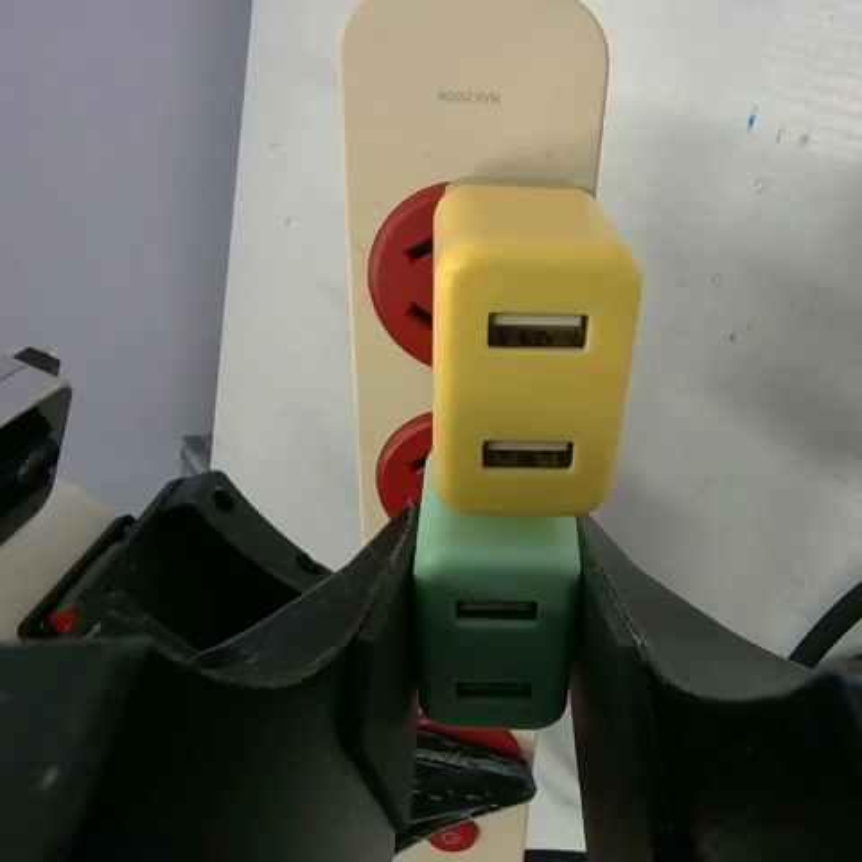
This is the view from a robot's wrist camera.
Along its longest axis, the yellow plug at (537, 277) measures 5 cm.
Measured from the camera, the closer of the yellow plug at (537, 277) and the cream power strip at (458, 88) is the yellow plug.
